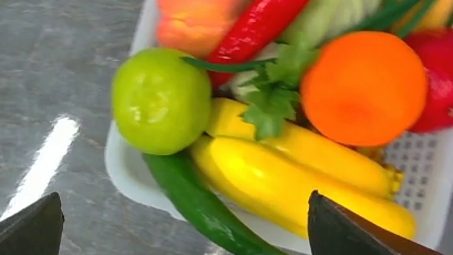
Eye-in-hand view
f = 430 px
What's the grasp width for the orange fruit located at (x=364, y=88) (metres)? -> Around 0.071 m.
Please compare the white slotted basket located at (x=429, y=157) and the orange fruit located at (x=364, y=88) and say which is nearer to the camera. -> The orange fruit.
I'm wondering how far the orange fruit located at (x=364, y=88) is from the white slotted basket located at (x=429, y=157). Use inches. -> Around 5.3 in.
